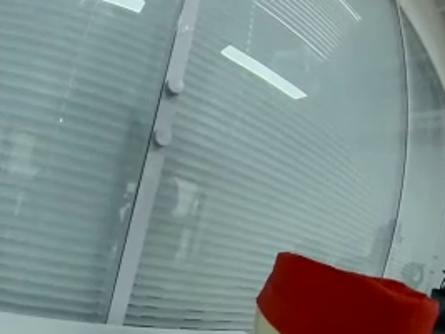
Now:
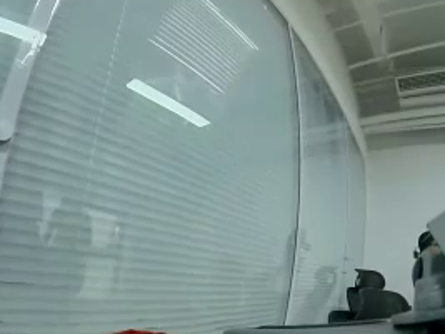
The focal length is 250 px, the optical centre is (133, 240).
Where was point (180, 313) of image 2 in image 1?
hidden
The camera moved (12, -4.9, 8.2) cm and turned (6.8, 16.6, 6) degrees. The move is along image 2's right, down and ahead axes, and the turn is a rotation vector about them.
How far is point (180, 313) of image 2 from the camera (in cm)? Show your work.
Match in image 1: hidden, so can't triangulate
Depth ≈ 57.0 cm
